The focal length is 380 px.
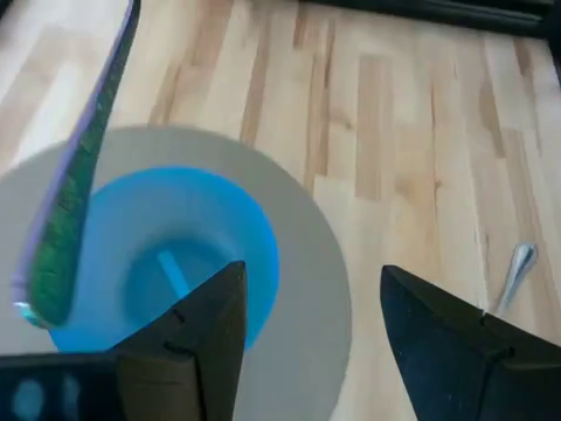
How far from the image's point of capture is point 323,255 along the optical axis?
346 mm

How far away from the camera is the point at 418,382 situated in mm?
82

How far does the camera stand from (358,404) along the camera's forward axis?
0.29m

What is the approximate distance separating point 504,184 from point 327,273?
0.747 feet

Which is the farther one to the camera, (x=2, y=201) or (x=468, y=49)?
(x=468, y=49)

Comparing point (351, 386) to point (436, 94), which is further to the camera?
point (436, 94)

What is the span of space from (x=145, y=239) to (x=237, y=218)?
0.268 ft

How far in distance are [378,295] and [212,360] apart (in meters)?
0.29

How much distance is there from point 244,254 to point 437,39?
1.304 feet

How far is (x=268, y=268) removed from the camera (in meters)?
0.28

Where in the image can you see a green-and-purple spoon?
(66,205)

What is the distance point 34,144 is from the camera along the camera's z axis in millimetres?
379

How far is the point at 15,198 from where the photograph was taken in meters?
0.32

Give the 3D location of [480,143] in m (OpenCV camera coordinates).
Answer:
(0.228, -0.077, 0.426)

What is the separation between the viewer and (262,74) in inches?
17.46

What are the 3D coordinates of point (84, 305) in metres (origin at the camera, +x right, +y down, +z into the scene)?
(-0.139, 0.068, 0.269)

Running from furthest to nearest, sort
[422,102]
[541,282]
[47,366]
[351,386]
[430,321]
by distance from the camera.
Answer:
[422,102]
[541,282]
[351,386]
[430,321]
[47,366]

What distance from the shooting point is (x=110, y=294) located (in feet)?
0.96
